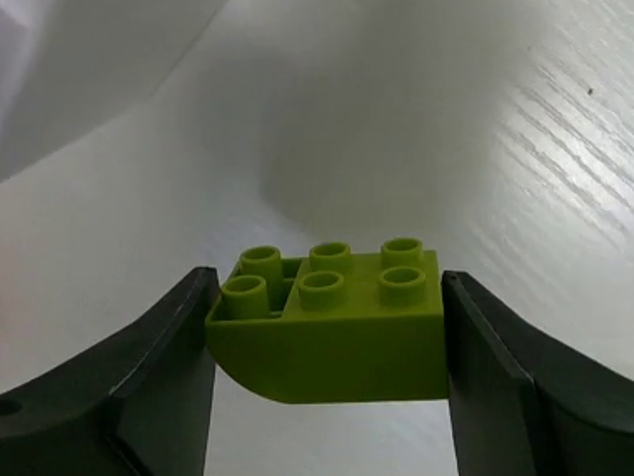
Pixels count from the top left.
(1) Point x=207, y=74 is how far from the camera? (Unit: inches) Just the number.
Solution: 6.4
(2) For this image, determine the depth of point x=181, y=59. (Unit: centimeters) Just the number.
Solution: 16.1
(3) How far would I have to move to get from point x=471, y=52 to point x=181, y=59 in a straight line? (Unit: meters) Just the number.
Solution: 0.071
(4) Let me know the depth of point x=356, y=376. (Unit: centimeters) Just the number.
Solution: 12.6
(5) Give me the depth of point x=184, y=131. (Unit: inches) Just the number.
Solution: 6.6
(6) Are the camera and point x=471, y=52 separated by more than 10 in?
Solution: no
